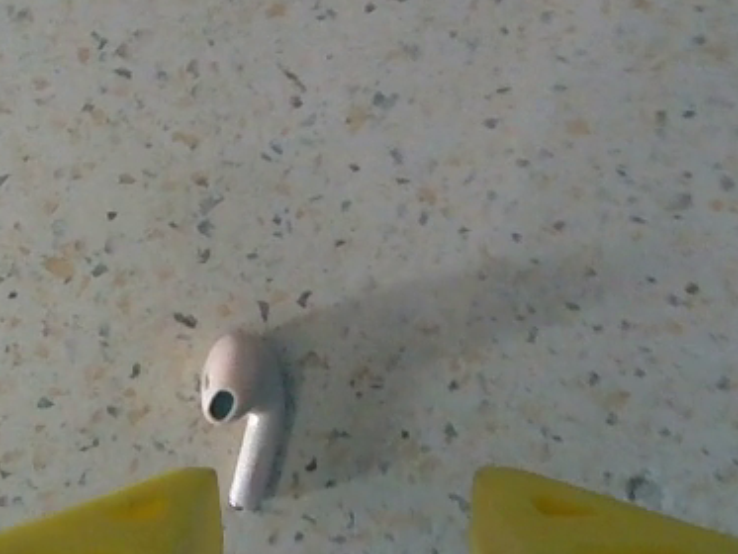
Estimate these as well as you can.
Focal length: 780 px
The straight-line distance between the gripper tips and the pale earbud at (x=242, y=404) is 4 cm.
